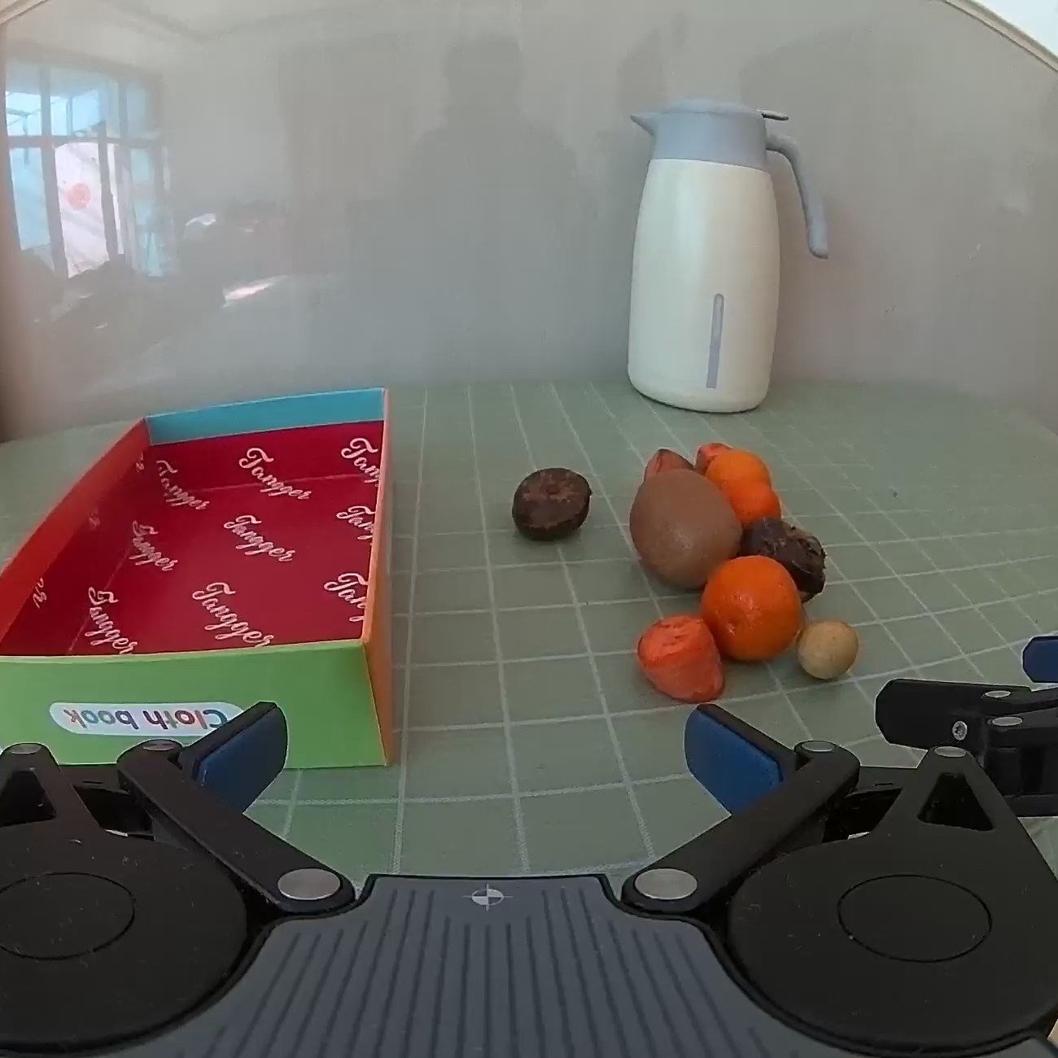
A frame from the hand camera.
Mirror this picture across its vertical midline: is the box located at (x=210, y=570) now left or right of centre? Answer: right
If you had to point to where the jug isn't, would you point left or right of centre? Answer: left
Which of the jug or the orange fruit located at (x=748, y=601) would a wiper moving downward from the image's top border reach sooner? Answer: the jug
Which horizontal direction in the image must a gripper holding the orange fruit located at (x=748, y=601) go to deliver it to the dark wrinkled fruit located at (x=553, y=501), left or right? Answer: left
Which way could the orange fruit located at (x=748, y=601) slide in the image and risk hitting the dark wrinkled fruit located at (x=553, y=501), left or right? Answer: left
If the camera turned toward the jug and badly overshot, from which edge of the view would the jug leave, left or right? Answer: left
